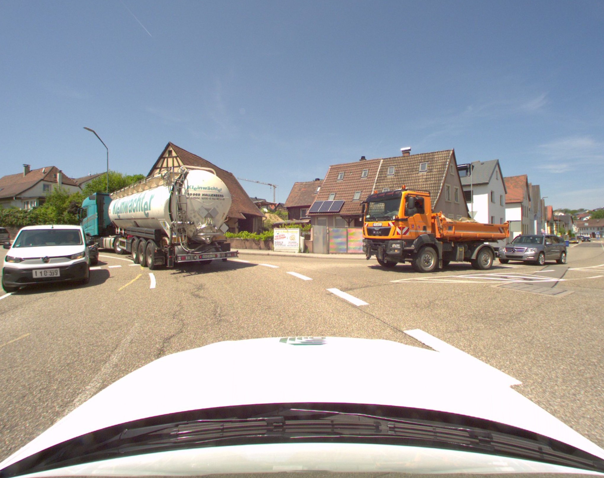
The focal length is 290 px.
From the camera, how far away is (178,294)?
22.8 ft

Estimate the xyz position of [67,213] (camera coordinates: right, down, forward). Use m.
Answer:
(-21.89, -2.33, 26.42)

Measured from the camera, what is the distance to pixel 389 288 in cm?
710

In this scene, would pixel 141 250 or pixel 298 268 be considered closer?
pixel 298 268

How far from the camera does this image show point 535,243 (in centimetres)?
1493

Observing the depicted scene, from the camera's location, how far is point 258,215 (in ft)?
105

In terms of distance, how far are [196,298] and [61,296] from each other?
3691 mm

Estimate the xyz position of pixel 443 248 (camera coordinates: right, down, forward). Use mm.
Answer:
(5385, 339, 11015)

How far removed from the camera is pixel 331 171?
28721mm

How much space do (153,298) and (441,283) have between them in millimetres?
7445

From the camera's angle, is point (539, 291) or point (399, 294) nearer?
point (399, 294)

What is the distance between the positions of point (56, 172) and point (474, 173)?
58028 millimetres

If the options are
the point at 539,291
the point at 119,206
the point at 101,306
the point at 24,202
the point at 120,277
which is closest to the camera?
the point at 101,306

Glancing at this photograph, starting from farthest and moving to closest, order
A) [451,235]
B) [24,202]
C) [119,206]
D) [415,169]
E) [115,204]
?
[24,202] > [415,169] > [115,204] > [119,206] > [451,235]

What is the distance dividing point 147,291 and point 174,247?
11.2ft

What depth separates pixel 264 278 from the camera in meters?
8.67

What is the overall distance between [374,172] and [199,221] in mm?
19799

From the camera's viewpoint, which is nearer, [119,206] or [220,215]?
[220,215]

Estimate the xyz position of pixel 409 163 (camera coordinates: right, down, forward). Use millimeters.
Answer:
(9321, -6517, 24854)

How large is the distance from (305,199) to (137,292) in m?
24.1

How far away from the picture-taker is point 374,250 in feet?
37.2

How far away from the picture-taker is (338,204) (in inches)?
989

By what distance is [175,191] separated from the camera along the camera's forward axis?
938 centimetres
